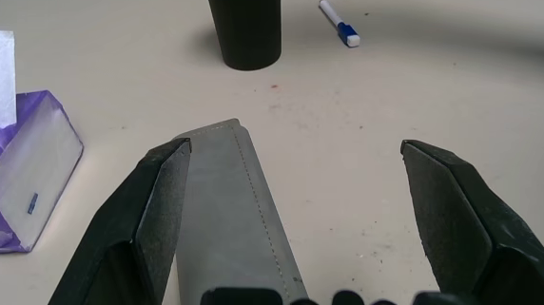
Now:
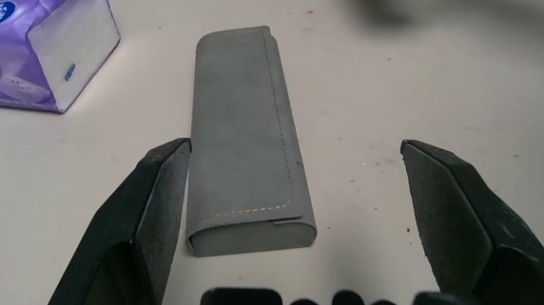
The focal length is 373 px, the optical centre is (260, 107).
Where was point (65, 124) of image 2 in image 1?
[33, 261]
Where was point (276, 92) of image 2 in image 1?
[259, 195]
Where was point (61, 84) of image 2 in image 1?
[24, 220]
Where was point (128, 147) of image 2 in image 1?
hidden
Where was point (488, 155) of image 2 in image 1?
hidden
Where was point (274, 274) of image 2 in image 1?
out of view
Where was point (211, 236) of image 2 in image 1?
out of view
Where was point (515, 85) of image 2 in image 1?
[487, 134]
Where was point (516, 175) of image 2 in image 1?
hidden
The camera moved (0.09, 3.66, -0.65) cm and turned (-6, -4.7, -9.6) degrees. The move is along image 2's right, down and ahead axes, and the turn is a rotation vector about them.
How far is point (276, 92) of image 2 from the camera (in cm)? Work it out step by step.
In image 1: (259, 195)
Lens distortion: small
With the camera's turn undone = (259, 195) rotated by (6, 4.7, 9.6) degrees = (278, 156)
Shift in y = 156 - 92 = 64 px
Pixels from centre = 156 - 107 = 49 px
Depth = (focal length * move down - pixels from centre * move ahead) / shift = (373 * 3.66 - 49 * (-0.65)) / 64 = (1365.18 - (-31.85)) / 64 = 1397.03 / 64 = 21.8 cm
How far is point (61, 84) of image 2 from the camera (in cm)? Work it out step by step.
In image 1: (24, 220)
Lens distortion: small
With the camera's turn undone = (24, 220) rotated by (6, 4.7, 9.6) degrees = (58, 139)
Shift in y = 139 - 84 = 55 px
Pixels from centre = 139 - 107 = 32 px
Depth = (focal length * move down - pixels from centre * move ahead) / shift = (373 * 3.66 - 32 * (-0.65)) / 55 = (1365.18 - (-20.8)) / 55 = 1385.98 / 55 = 25.2 cm
